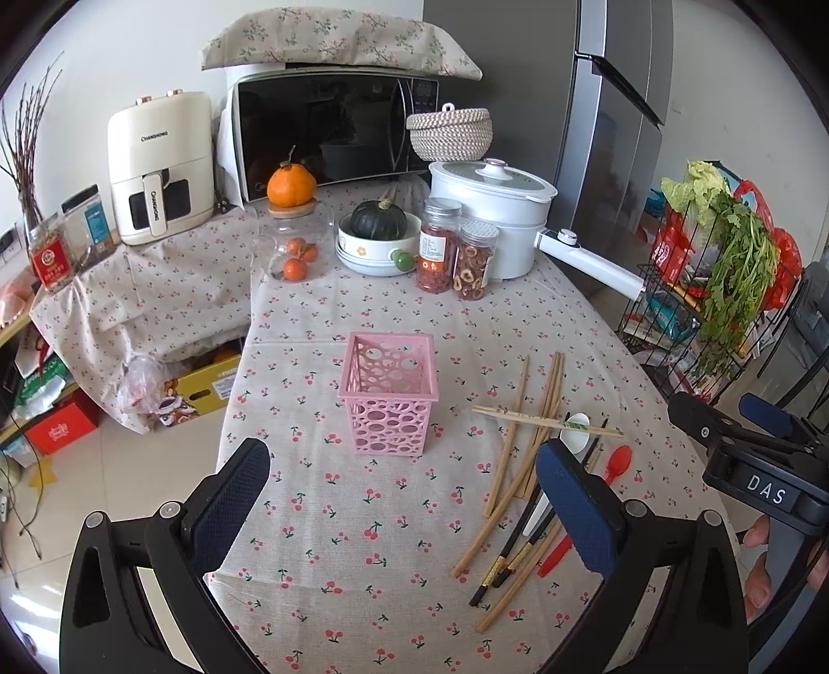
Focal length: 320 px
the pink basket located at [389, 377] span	4.7 inches
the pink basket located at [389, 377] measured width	3.0 inches
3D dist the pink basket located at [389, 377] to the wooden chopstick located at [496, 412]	4.9 inches
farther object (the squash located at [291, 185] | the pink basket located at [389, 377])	the squash
